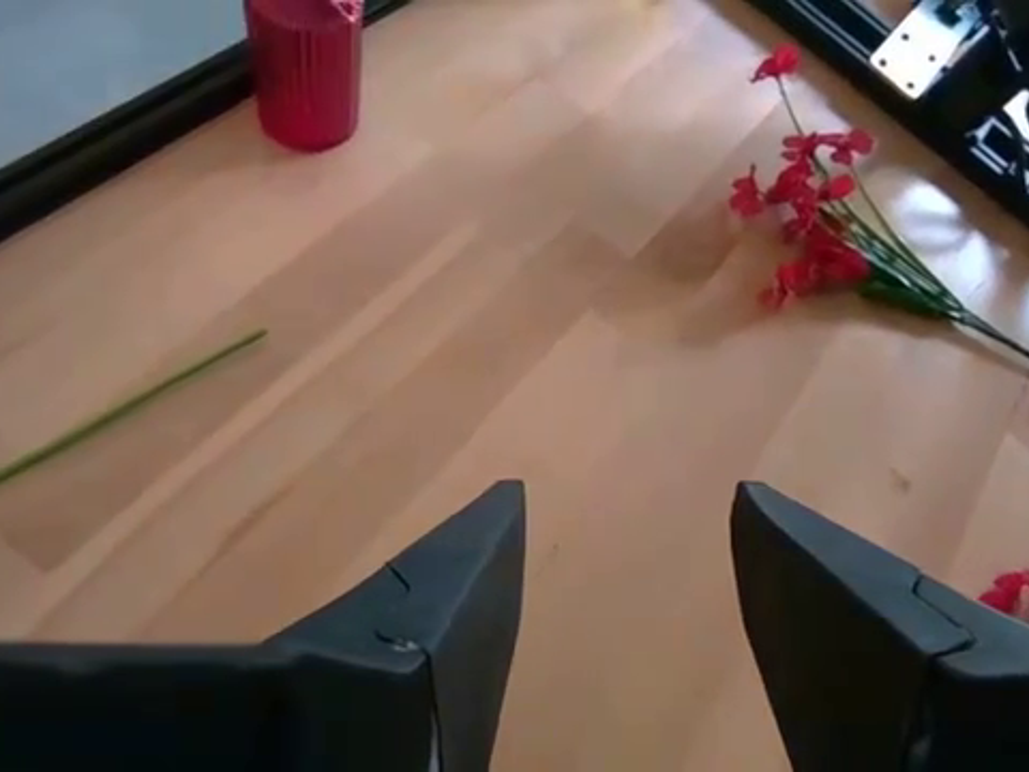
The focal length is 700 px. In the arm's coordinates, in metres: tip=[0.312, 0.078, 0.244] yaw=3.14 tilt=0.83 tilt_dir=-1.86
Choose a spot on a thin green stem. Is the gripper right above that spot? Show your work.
Thin green stem: at (65, 440)
Going straight down, the gripper lands at: (429, 650)
Offset right in the image ≈ -0.174 m
Offset up in the image ≈ 0.087 m
Image right, in the arm's axes = (cos(yaw), sin(yaw)) = (cos(3.14), sin(3.14)) = (-1.000, 0.002)
Image up, in the arm's axes = (-sin(yaw), cos(yaw)) = (-0.002, -1.000)
Move = offset right × image right + offset up × image up = -0.174 × (-1.000, 0.002) + 0.087 × (-0.002, -1.000) = (0.174, -0.087) m
New position = tip + move = (0.312, 0.078) + (0.174, -0.087) = (0.486, -0.009) m
Length of the move = √(0.174² + (-0.087)²) = 0.195 m
Lined up (within 0.02 m)? 0.195 ≥ 0.02, so no
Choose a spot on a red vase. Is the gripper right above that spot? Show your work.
Red vase: at (301, 67)
Going straight down, the gripper lands at: (429, 650)
Offset right in the image ≈ -0.097 m
Offset up in the image ≈ 0.284 m
Image right, in the arm's axes = (cos(yaw), sin(yaw)) = (cos(3.14), sin(3.14)) = (-1.000, 0.002)
Image up, in the arm's axes = (-sin(yaw), cos(yaw)) = (-0.002, -1.000)
Move = offset right × image right + offset up × image up = -0.097 × (-1.000, 0.002) + 0.284 × (-0.002, -1.000) = (0.096, -0.284) m
New position = tip + move = (0.312, 0.078) + (0.096, -0.284) = (0.408, -0.206) m
Length of the move = √(0.096² + (-0.284)²) = 0.300 m
Lined up (within 0.02 m)? 0.300 ≥ 0.02, so no
